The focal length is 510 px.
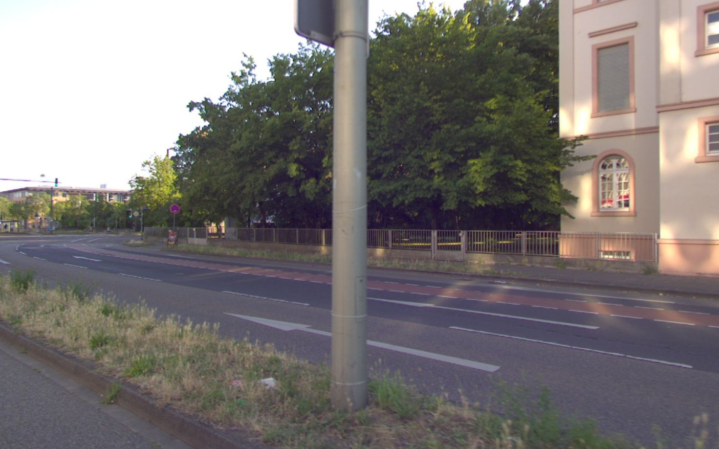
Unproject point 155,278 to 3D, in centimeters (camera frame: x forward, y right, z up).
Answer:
(1478, -598, -153)

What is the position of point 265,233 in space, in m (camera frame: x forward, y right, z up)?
(32.87, -6.08, -0.57)

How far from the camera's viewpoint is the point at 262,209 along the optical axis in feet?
105

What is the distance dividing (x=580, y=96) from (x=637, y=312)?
13.2 m

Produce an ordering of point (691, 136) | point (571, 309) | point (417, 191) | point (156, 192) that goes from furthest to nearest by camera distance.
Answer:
point (156, 192) > point (417, 191) > point (691, 136) > point (571, 309)

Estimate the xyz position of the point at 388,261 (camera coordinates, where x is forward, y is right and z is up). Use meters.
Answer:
(19.23, 1.08, -1.33)

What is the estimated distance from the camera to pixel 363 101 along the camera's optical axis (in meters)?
3.38

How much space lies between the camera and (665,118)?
59.9 feet

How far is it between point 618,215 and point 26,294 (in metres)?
18.7

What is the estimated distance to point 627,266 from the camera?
1568cm

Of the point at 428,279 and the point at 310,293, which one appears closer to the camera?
the point at 310,293

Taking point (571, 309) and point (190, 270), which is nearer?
point (571, 309)

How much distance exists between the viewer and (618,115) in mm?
19336

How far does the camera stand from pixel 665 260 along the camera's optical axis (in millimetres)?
18254

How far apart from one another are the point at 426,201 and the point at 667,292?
9215 millimetres

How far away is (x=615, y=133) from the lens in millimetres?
19286

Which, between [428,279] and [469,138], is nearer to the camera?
[428,279]

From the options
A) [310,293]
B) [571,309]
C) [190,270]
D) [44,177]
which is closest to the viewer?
[571,309]

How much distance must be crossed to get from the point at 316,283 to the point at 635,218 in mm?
12387

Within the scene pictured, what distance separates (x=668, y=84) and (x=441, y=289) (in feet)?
29.6

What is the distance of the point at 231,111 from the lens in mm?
28717

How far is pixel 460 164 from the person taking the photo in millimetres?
20553

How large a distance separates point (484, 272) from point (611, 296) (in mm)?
4483
